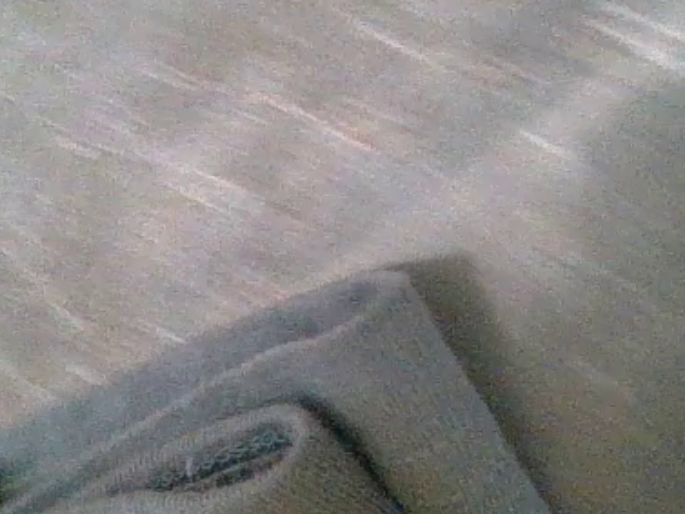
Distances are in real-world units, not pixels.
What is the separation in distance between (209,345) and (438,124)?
0.044 metres

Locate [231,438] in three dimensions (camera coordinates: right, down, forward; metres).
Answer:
(-0.015, 0.024, 0.094)

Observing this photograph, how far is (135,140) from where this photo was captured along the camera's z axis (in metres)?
0.102

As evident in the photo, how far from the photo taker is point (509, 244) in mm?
81

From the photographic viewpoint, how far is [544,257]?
0.079 meters

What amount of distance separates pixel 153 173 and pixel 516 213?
51 mm

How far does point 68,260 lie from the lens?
110 millimetres

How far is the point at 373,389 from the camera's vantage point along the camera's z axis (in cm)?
8.6

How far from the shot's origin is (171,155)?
99mm

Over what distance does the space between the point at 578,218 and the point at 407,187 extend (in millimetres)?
20

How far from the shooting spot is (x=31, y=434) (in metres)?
0.117

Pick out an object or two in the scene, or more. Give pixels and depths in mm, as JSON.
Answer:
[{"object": "table", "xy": [198, 89], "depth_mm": 96}, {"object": "shirt", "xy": [451, 420], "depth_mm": 83}]

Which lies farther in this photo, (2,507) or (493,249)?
(2,507)

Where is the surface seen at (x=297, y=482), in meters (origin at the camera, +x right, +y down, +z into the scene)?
(-0.006, 0.027, 0.084)

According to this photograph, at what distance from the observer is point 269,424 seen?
0.091 metres

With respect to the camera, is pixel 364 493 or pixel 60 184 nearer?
pixel 364 493

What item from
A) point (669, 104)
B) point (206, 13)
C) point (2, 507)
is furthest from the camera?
point (2, 507)

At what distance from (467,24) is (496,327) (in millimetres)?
34
